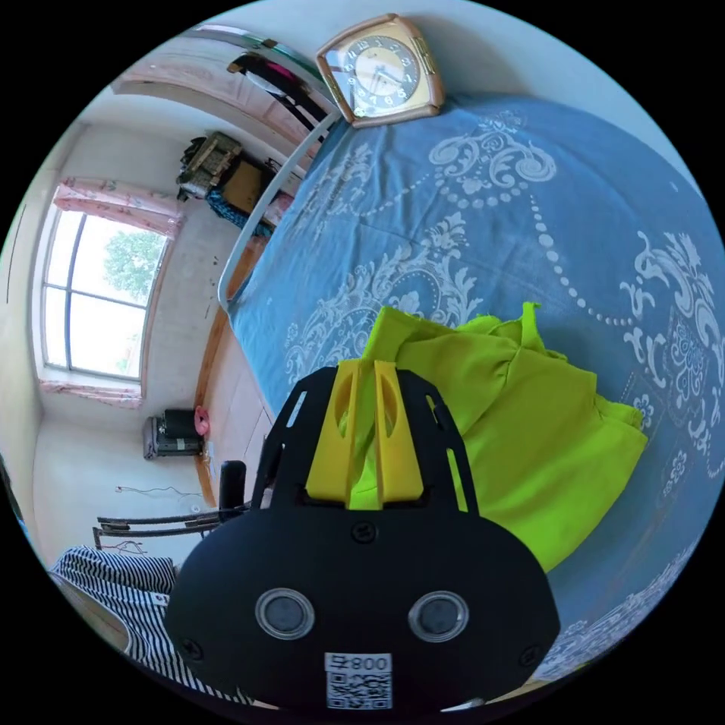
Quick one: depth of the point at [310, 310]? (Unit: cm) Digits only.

67.6

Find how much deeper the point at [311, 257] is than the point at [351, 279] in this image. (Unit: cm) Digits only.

14.8

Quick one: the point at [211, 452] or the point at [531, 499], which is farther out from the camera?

point at [211, 452]

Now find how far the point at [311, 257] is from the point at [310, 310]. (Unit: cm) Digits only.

23.2

